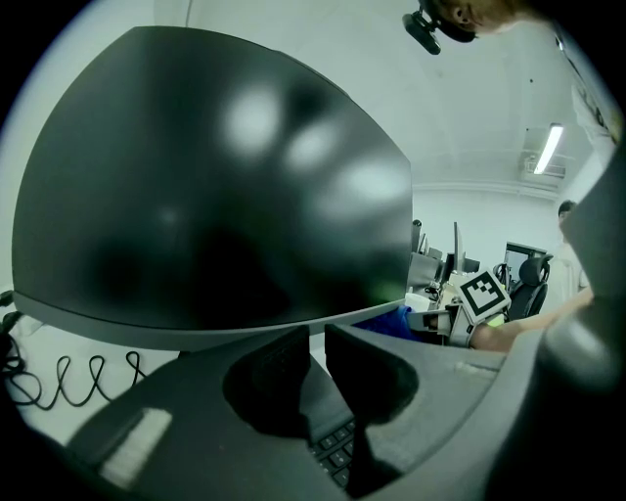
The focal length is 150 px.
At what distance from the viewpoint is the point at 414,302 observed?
0.40 metres

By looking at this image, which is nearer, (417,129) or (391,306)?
(391,306)

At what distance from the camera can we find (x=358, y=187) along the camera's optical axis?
0.586ft

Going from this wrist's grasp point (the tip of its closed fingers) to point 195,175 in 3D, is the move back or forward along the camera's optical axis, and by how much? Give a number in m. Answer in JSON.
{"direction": "back", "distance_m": 0.026}

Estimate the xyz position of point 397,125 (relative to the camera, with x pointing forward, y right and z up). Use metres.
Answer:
(2.063, 1.562, 2.352)

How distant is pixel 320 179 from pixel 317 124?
6.9 centimetres

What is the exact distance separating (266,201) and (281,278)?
2.72 inches

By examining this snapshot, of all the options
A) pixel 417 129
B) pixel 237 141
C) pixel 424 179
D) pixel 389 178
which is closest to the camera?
pixel 237 141

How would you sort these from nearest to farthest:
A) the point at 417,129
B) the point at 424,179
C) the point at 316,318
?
the point at 316,318
the point at 417,129
the point at 424,179

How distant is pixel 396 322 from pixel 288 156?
294mm

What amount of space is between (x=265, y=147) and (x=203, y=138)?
52mm

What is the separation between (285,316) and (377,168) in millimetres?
236

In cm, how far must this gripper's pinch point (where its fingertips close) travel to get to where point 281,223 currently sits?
8.7

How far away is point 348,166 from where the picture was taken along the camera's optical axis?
0.550 ft

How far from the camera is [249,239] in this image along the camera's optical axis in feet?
0.37

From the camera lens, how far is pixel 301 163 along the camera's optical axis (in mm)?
132

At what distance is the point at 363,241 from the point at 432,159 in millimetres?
4048

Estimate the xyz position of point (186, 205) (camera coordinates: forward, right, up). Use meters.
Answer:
(0.084, -0.092, 0.032)

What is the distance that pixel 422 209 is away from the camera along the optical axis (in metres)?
3.11

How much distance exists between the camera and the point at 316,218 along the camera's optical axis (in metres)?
0.15

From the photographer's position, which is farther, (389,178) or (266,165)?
(389,178)

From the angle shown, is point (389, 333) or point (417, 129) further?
point (417, 129)

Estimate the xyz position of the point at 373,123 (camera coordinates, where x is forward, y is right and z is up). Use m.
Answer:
(0.193, 0.098, 0.213)

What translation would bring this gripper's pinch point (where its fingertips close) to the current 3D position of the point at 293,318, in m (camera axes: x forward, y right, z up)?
(0.029, -0.028, -0.014)

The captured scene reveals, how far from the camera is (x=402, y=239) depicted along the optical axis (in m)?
0.25

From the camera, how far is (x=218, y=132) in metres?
0.09

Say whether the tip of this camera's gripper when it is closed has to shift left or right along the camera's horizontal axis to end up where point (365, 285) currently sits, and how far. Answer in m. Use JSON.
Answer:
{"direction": "right", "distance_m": 0.063}
